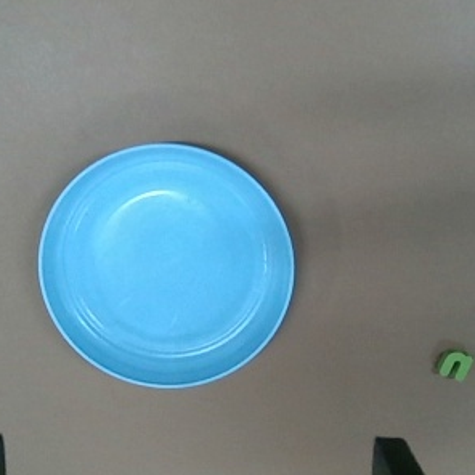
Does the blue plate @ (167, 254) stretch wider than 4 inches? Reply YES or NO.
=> YES
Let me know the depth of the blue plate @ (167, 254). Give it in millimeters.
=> 504 millimeters
